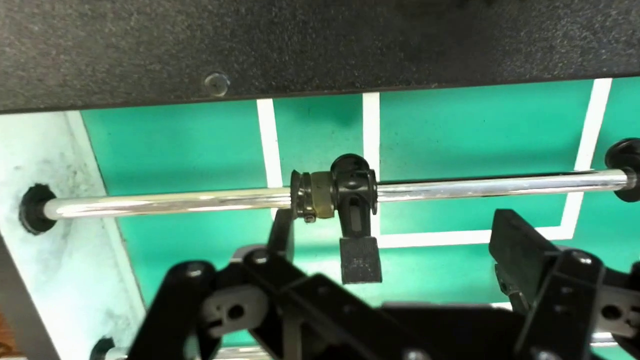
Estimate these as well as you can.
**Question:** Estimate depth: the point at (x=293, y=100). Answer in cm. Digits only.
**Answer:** 31.0

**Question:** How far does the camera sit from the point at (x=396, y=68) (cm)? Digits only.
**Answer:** 18.4

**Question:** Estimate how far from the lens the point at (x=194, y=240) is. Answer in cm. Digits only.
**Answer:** 36.7

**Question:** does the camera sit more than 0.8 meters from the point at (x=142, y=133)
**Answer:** no

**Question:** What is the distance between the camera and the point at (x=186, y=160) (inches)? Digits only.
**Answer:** 13.1

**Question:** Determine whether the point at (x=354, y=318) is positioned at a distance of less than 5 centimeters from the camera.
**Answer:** no

